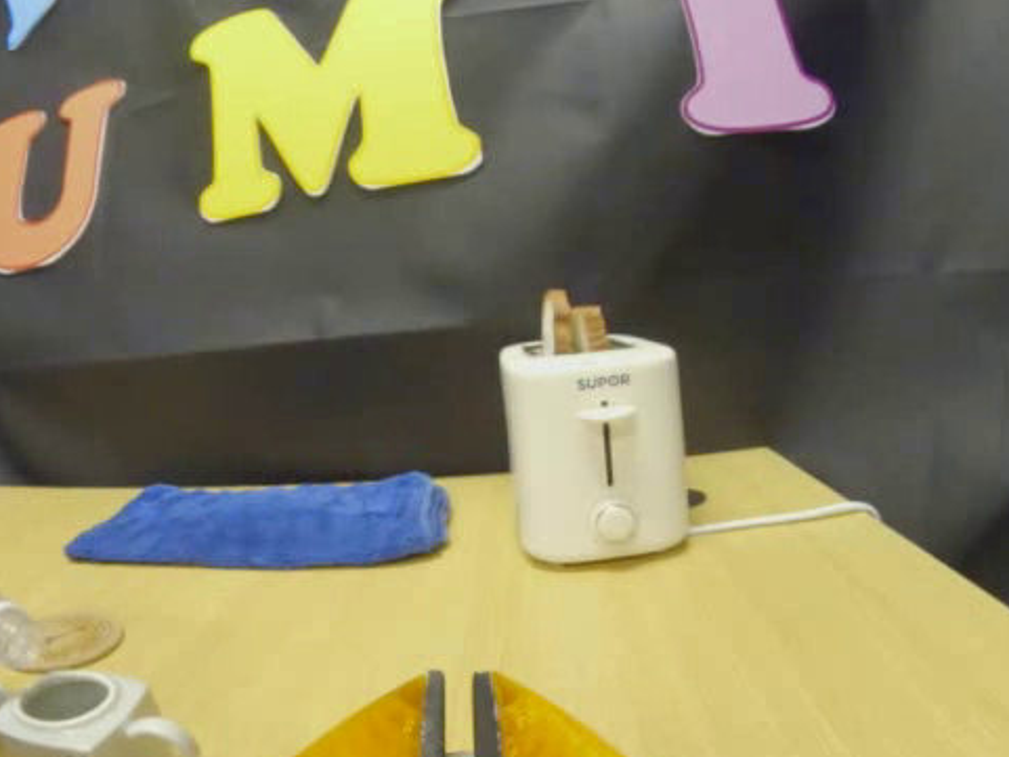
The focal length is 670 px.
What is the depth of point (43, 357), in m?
0.79
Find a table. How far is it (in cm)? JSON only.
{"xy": [907, 747], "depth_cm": 19.5}
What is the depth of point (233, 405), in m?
0.75
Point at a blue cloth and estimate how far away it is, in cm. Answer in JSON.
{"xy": [267, 523], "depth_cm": 56.9}
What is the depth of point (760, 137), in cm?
56.1
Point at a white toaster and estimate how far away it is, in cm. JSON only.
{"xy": [592, 445], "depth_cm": 44.2}
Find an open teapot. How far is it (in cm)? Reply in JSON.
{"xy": [91, 734], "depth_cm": 18.2}
